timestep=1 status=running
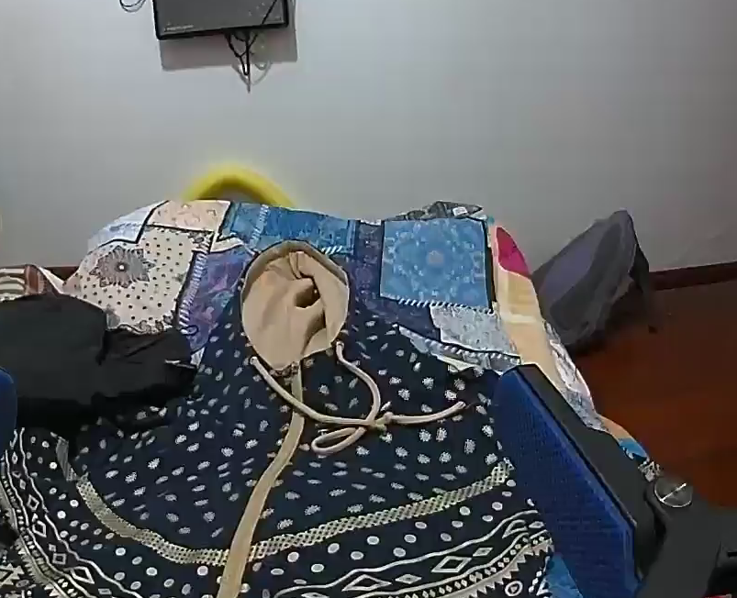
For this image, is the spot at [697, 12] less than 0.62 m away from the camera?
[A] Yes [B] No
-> [B]
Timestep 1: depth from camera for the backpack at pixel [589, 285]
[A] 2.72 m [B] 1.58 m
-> [B]
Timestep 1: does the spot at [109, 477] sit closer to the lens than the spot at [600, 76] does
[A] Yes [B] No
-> [A]
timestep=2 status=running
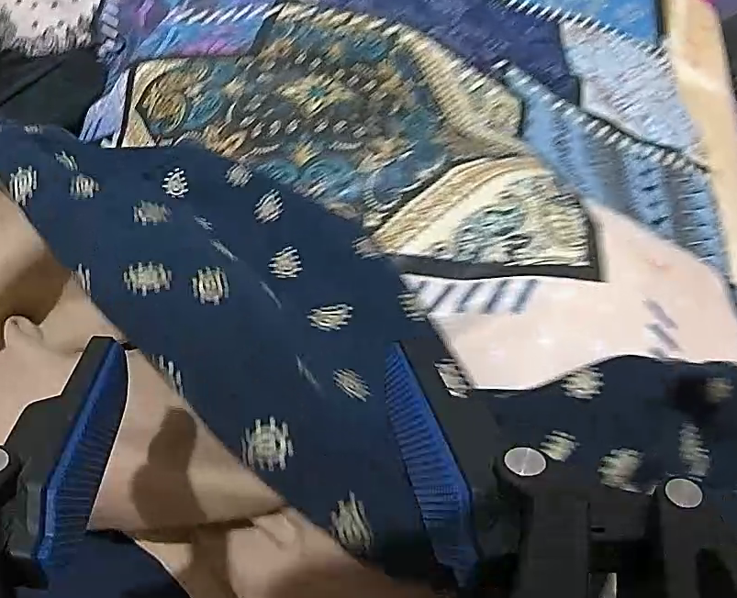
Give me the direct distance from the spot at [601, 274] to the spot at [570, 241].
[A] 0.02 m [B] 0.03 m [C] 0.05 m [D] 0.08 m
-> [A]
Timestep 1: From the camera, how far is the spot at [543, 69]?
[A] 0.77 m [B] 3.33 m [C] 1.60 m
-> [C]
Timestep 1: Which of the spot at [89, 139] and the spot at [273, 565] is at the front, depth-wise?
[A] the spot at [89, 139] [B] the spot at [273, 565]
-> [B]
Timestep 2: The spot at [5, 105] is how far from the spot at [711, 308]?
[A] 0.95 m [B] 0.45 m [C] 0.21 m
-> [B]
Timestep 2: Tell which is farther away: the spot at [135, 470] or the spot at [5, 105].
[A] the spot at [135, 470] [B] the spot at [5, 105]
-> [B]
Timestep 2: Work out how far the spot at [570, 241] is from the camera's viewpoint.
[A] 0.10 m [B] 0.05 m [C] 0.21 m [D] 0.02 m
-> [C]
